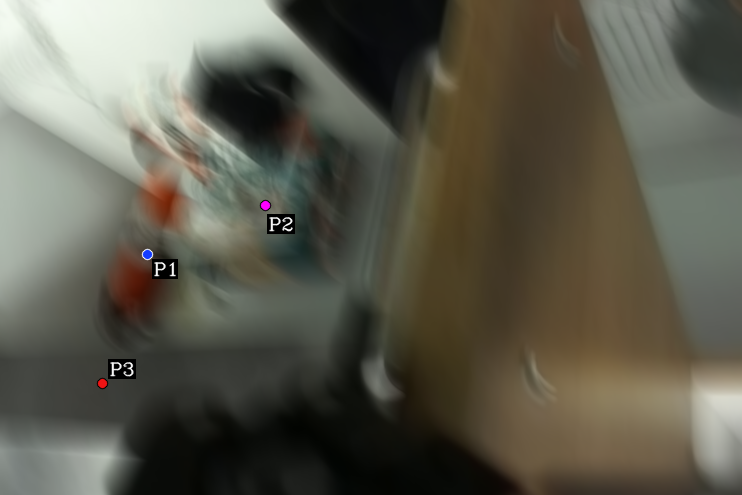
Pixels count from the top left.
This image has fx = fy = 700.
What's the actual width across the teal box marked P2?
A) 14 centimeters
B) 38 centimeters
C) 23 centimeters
C

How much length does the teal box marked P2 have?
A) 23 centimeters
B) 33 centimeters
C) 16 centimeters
B

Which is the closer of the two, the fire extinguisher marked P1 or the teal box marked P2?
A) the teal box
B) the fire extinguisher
A

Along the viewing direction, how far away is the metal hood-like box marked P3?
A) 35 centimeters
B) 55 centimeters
B

